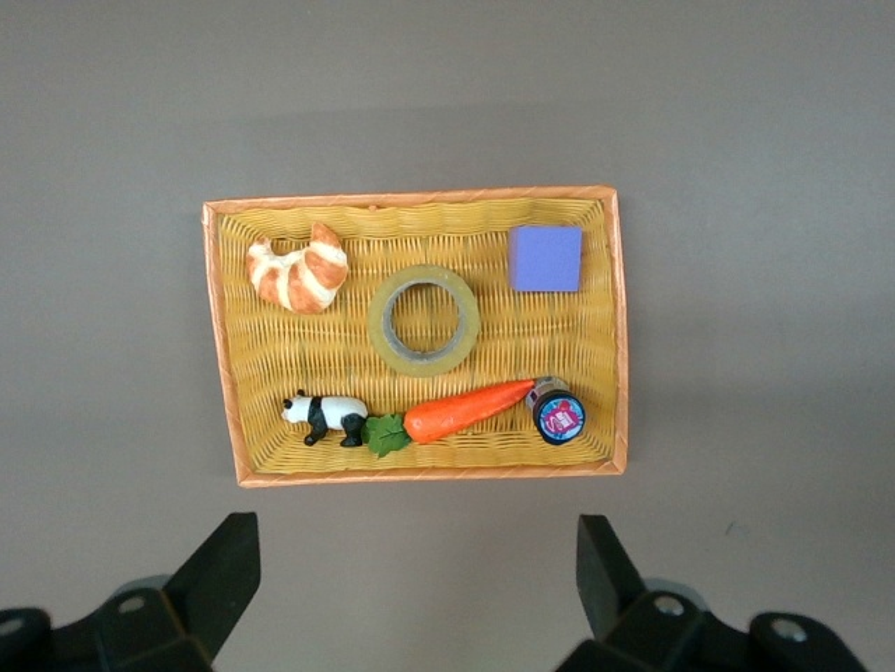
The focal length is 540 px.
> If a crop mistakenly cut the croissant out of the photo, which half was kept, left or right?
Right
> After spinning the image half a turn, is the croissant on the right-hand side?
Yes
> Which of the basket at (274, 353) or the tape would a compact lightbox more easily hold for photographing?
The tape
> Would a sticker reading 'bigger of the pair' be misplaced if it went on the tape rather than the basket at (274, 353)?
Yes
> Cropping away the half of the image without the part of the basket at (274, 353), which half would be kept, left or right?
Left
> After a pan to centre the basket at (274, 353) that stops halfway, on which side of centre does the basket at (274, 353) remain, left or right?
Left
